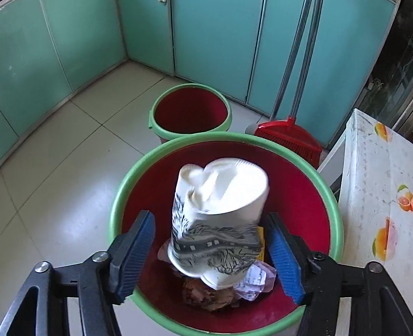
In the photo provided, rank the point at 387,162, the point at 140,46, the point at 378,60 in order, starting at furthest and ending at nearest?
the point at 140,46
the point at 378,60
the point at 387,162

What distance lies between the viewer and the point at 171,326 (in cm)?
14.7

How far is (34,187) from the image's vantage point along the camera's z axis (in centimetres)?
71.4

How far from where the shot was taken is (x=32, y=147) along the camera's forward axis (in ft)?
2.700

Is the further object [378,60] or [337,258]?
[378,60]

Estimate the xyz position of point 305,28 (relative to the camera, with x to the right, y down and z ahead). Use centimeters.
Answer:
(32.4, -44.7, 52.7)

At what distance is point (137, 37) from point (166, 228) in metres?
1.109

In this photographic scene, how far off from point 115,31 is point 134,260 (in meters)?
1.345

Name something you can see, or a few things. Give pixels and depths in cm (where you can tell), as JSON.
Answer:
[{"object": "teal cabinets", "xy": [218, 16], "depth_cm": 67.0}, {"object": "smaller red bin", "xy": [190, 110], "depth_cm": 73.9}, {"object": "red broom", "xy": [287, 134], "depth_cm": 68.0}, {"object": "crushed paper cup", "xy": [217, 224], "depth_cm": 9.2}, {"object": "fruit-print table", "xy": [395, 207]}]

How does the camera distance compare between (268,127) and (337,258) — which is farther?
(268,127)

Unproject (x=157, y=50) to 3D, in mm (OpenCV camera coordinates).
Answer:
(-261, -622, 986)

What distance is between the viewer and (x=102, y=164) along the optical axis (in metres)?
0.797

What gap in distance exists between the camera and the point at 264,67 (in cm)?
74.0

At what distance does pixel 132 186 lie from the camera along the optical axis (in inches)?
8.61

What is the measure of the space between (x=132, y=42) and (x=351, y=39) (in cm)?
113.4

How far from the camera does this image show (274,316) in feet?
0.594

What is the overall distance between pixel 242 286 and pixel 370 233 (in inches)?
7.58

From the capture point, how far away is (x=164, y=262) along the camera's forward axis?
1.047 feet
